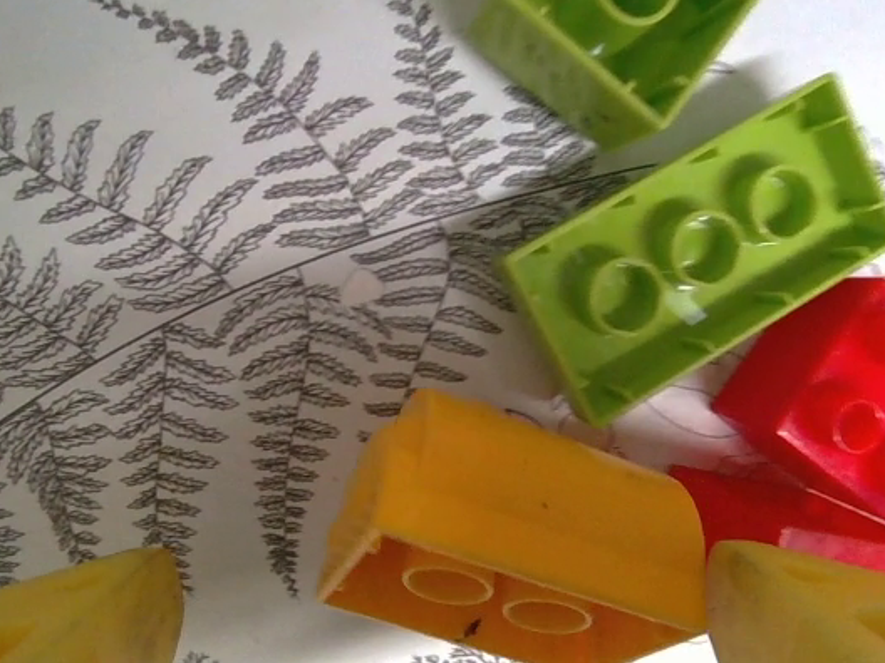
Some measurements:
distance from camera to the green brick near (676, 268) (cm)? 10.6
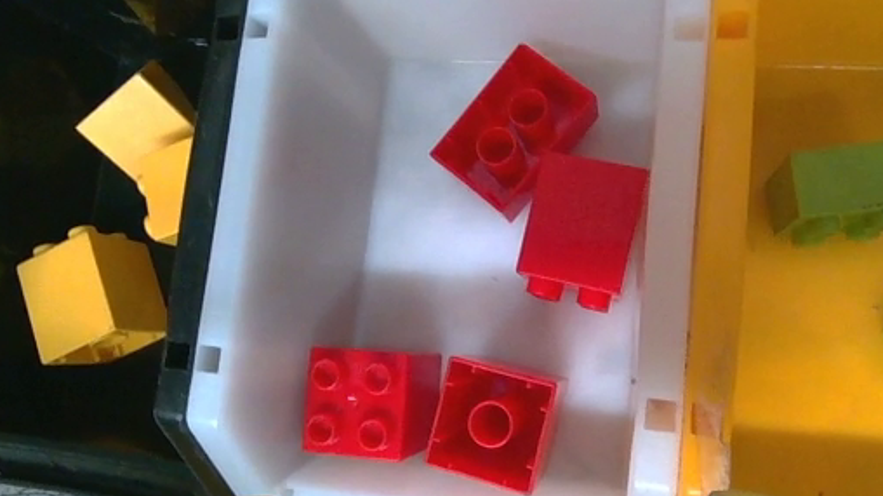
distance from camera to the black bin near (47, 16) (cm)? 24.2
